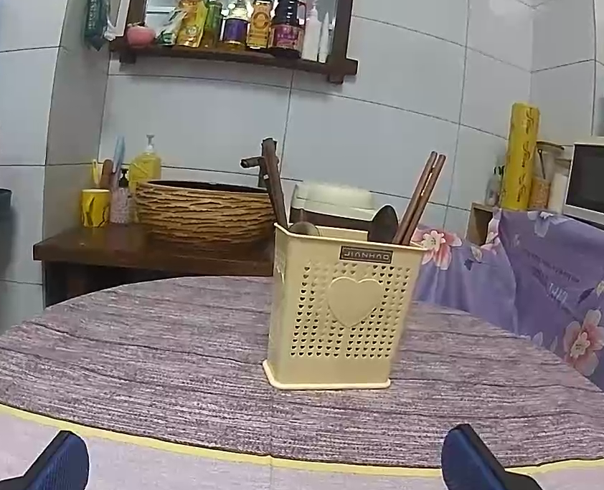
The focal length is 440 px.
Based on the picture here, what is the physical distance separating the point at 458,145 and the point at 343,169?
1.437 ft

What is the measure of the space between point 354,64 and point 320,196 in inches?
25.11

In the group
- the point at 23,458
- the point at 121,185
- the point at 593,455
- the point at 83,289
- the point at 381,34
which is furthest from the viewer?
the point at 381,34

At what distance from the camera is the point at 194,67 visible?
4.327 ft

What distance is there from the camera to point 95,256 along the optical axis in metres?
0.917

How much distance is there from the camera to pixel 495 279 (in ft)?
3.529

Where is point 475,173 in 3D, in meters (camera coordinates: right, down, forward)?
(0.633, -0.274, 1.515)

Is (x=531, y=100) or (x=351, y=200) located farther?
(x=531, y=100)

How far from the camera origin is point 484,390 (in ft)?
1.554

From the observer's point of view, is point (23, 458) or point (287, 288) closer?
point (23, 458)

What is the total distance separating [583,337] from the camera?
83.0cm

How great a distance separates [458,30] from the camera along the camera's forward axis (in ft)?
4.615

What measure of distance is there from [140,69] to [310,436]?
4.321 ft

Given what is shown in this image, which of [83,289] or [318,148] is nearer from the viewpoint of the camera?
[83,289]

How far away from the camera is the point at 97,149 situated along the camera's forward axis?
1296 millimetres

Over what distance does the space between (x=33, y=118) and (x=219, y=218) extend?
535mm

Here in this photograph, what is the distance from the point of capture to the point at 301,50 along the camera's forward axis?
127.2 centimetres

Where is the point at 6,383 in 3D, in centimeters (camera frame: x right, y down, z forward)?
(-27.6, 12.3, 33.0)

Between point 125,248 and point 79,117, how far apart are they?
18.10 inches

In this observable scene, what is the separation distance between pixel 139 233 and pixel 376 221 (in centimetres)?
82.2

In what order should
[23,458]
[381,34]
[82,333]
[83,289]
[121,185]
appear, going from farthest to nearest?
[381,34]
[121,185]
[83,289]
[82,333]
[23,458]

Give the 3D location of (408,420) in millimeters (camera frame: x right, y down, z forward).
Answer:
(105, 165, 390)

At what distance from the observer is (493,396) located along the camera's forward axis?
45.7cm
